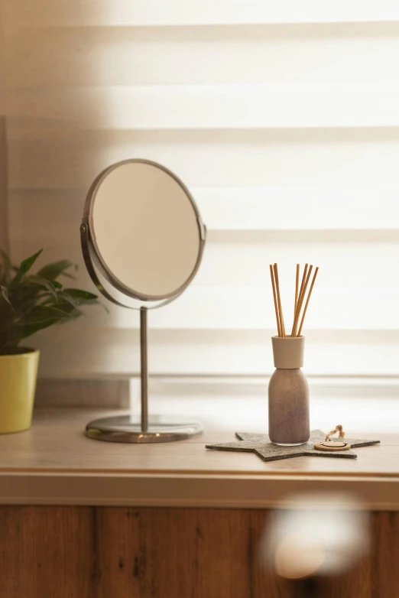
Query: What is the depth value of the rattan reed stick @ (x=279, y=301)? Reply in plain English.
Result: The camera depth at the rattan reed stick @ (x=279, y=301) is 4.6 feet.
Query: how about the mirror support post, is it farther than 10 feet from the camera
Return a boolean.
Result: false
Query: Does the reed diffuser bottle @ (x=290, y=369) or the spot at pixel (x=10, y=188) sit farther from the camera? Reply in plain English.
Result: When the reed diffuser bottle @ (x=290, y=369) and the spot at pixel (x=10, y=188) are compared by camera distance, the farther is the spot at pixel (x=10, y=188).
Query: Checking: how far is the silver mirror frame @ (x=96, y=259) from my camera right now? Reply in plain English.
Result: From the viewpoint of this photo, the silver mirror frame @ (x=96, y=259) is 4.6 feet away.
Query: From this vantage point, how far off is the mirror glass? Reply in plain English.
Result: From the viewpoint of this photo, the mirror glass is 4.7 feet away.
Query: If you measured from the camera, would the spot at pixel (x=350, y=511) or the spot at pixel (x=288, y=114) be closer? Reply in plain English.
Result: Comparing the spot at pixel (x=350, y=511) and the spot at pixel (x=288, y=114), the smaller distance from the camera belongs to the spot at pixel (x=350, y=511).
